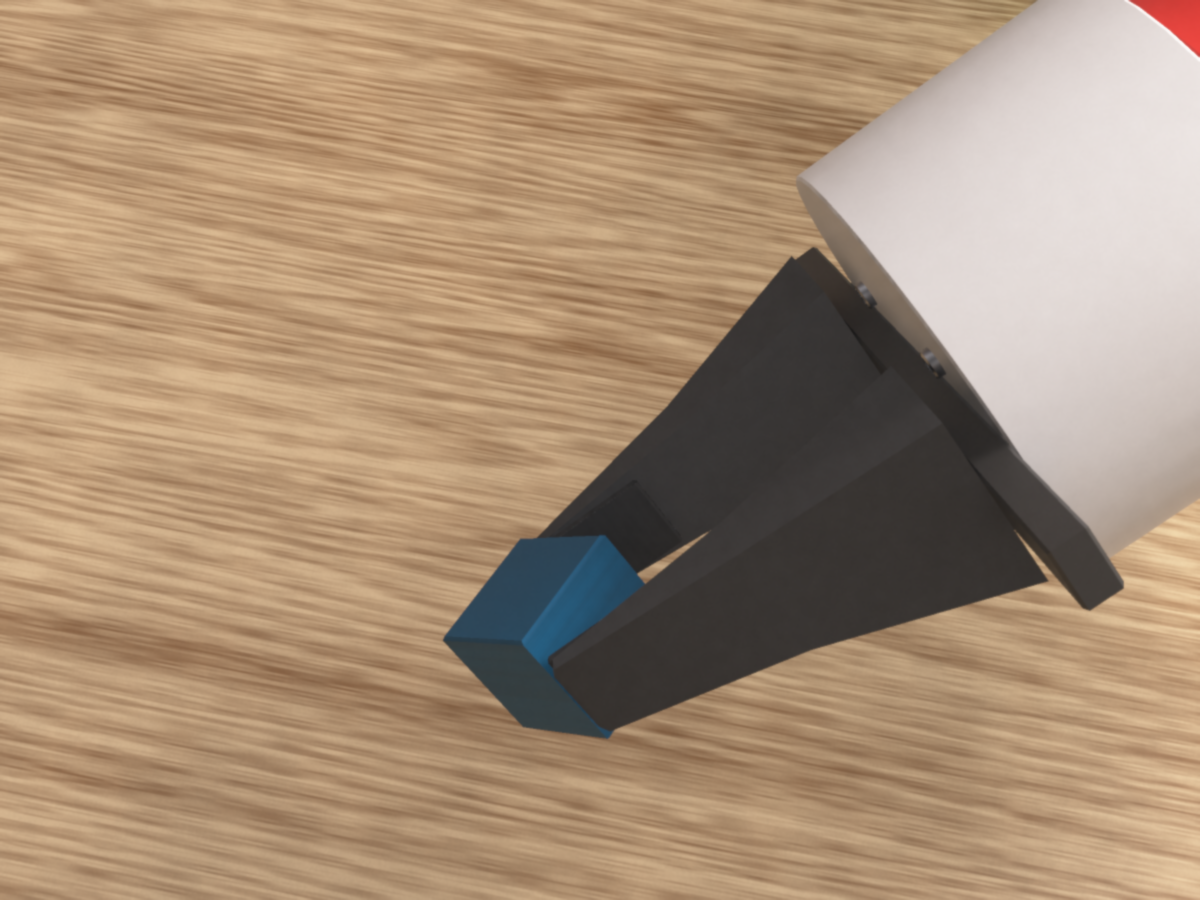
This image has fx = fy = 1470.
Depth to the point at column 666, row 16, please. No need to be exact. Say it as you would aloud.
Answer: Twenty-four inches
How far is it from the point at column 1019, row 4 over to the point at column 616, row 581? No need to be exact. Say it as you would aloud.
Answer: Eighteen inches
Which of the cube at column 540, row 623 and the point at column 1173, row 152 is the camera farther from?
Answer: The cube at column 540, row 623
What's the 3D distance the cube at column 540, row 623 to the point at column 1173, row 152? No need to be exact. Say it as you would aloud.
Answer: Four inches
